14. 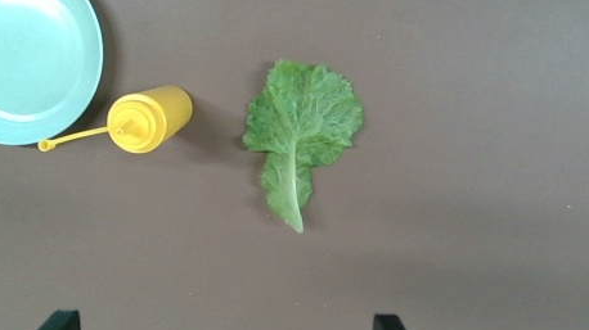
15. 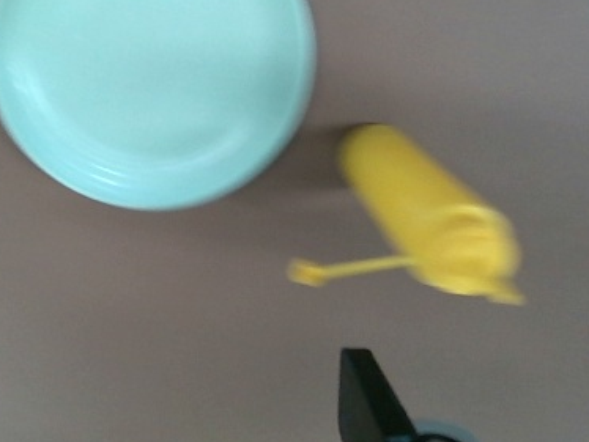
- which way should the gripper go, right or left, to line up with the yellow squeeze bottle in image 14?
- left
